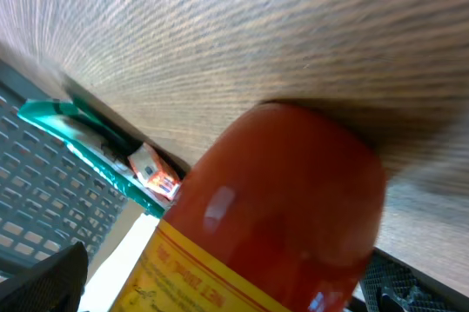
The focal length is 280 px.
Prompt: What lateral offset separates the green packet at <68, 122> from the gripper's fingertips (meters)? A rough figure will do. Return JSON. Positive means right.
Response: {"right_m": -0.16}

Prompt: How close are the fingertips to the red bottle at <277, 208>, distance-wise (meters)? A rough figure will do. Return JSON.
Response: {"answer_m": 0.04}

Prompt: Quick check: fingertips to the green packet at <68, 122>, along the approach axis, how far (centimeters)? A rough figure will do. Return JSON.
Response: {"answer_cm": 21}

